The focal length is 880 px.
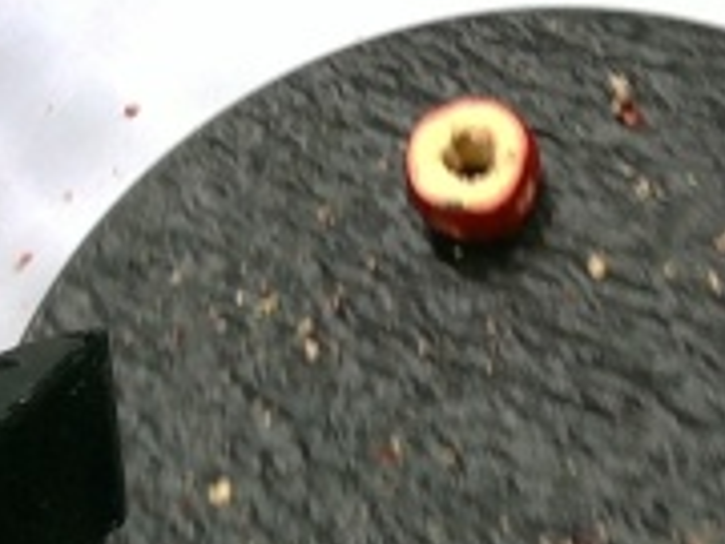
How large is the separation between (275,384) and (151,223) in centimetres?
5.1

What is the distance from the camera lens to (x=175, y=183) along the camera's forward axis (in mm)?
213

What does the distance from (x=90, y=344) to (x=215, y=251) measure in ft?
0.38

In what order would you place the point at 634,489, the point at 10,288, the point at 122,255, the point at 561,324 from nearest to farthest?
the point at 634,489, the point at 561,324, the point at 122,255, the point at 10,288

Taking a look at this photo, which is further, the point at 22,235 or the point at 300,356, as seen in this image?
the point at 22,235

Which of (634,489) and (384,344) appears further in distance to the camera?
(384,344)

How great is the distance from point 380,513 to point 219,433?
1.56 inches

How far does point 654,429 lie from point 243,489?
0.272 ft

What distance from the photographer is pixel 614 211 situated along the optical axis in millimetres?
187

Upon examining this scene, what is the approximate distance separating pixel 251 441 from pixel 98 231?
64 millimetres

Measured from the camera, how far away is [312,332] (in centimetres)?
19.5

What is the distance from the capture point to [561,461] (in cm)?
16.6

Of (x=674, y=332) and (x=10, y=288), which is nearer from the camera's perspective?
(x=674, y=332)

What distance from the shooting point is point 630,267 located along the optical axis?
0.592ft

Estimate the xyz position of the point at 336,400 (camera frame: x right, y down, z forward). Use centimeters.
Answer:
(-0.5, 2.7, 18.5)

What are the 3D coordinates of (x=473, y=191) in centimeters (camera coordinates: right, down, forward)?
(2.3, -1.7, 18.1)

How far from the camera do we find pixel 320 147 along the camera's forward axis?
0.21 metres

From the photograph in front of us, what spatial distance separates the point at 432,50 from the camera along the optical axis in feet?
0.70

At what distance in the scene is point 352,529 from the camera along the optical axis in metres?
0.17

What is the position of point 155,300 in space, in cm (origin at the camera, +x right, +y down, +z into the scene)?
(-4.6, 0.6, 20.3)

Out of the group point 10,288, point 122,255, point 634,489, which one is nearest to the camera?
point 634,489

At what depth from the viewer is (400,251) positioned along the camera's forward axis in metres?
0.20
